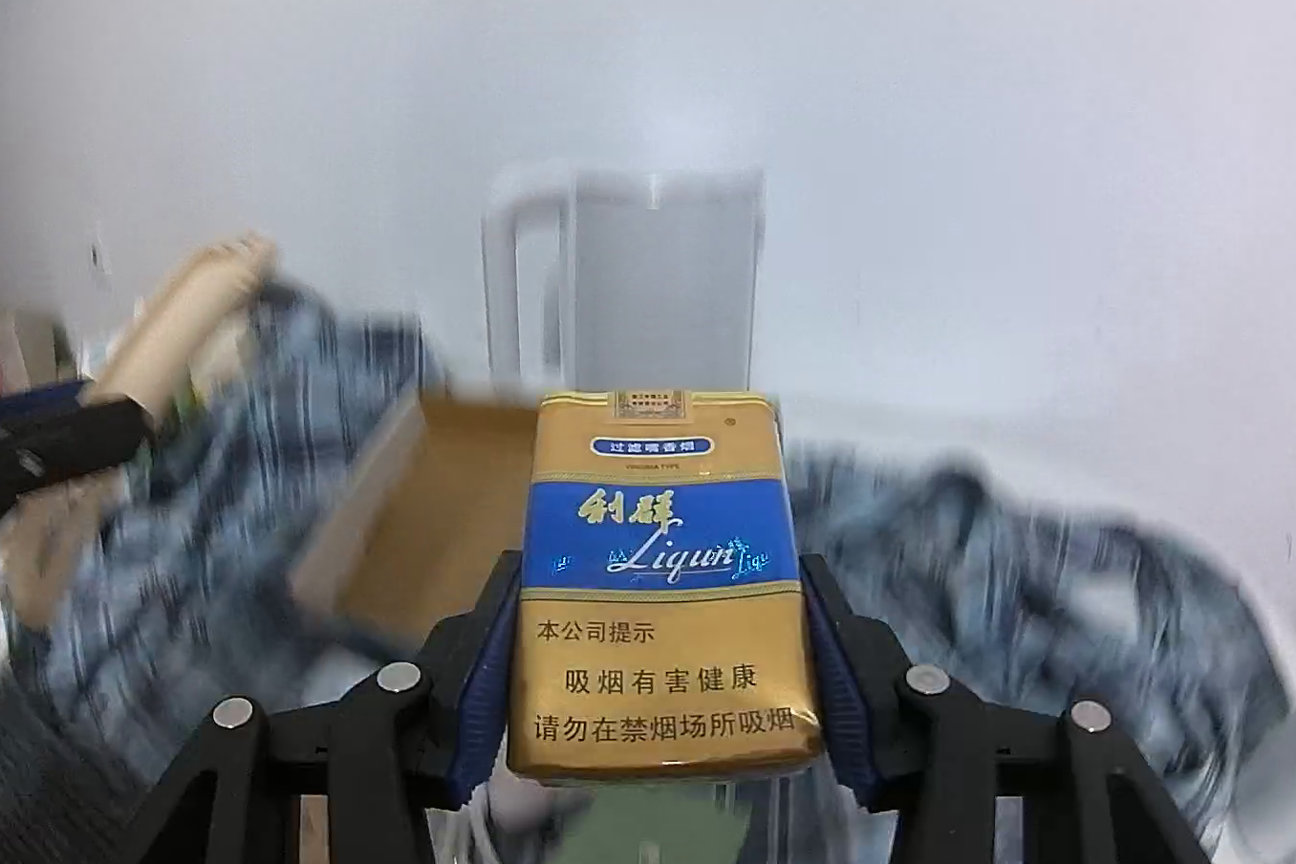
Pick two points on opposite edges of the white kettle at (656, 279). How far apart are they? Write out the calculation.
True span ≈ 18.3 cm
Edges: (485, 277), (754, 281)
Span in the image = √((754 - 485)² + (281 - 277)²) = 269 px
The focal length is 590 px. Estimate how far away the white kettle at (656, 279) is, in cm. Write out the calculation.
Depth = focal length · true span / span in the image = 590 · 18.3 / 269 = 40.1 cm
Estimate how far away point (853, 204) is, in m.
0.433
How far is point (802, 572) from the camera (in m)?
0.109
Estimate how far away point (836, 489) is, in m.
0.346
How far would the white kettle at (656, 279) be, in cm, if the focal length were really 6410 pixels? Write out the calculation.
Depth = focal length · true span / span in the image = 6410 · 18.3 / 269 = 436.1 cm
